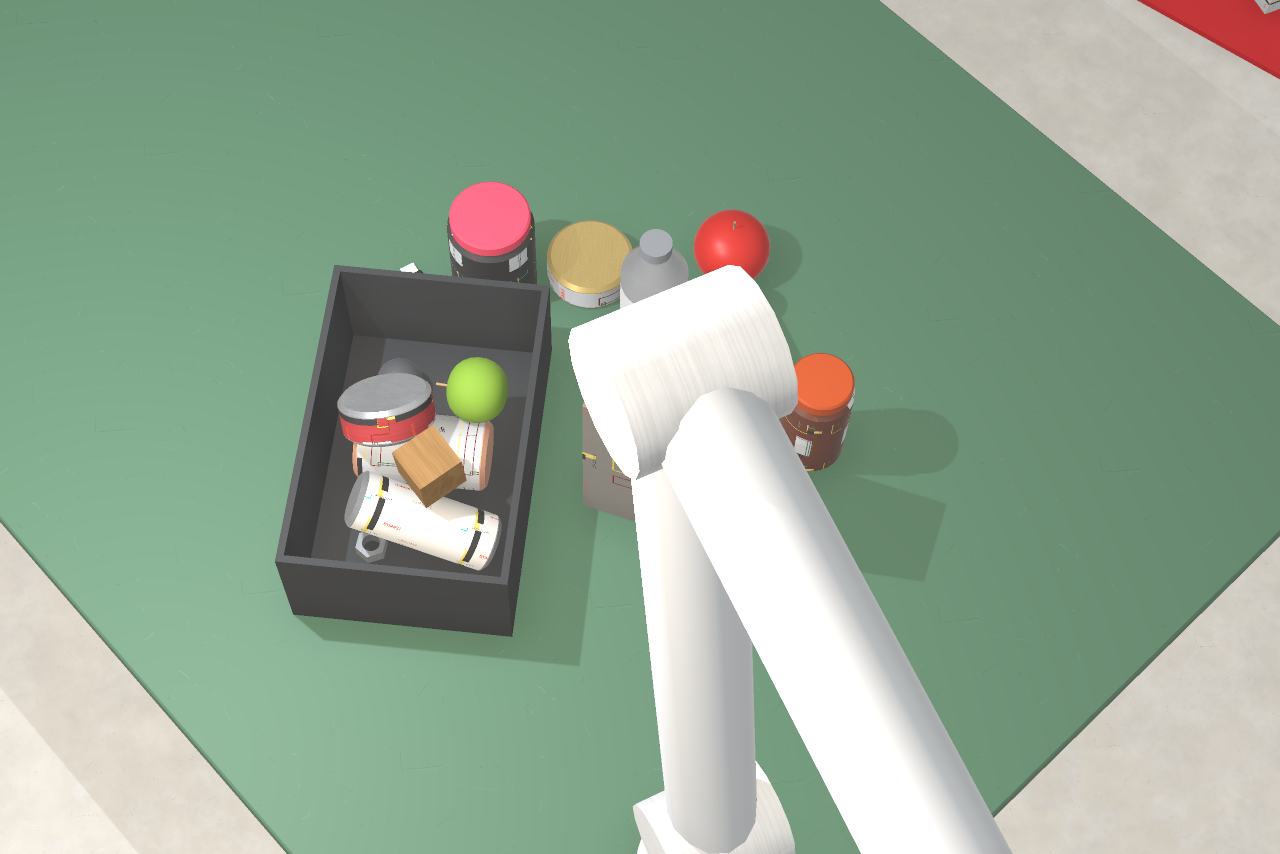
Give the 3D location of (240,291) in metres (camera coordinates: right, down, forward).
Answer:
(-0.393, -0.133, 1.981)

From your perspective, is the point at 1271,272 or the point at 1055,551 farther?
the point at 1271,272

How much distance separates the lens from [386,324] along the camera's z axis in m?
1.933

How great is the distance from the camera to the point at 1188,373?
196.1 cm

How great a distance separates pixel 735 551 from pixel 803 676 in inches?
3.00

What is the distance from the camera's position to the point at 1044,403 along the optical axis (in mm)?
1943

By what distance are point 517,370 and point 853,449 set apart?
0.331 meters

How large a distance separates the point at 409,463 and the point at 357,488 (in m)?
0.063

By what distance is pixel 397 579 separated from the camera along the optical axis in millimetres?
1727

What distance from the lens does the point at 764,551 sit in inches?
41.95

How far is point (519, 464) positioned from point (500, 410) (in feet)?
0.288

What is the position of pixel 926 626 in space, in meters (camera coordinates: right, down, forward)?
(0.261, 0.182, 1.833)

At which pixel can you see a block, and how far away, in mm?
[429,466], 1759 mm

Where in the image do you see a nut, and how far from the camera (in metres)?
(370, 554), 1.836 metres

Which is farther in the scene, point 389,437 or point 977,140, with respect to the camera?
point 977,140

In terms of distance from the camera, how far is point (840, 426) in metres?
1.831

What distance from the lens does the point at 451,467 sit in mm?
1758

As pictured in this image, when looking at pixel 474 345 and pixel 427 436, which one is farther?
pixel 474 345

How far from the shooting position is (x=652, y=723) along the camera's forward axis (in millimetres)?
1785
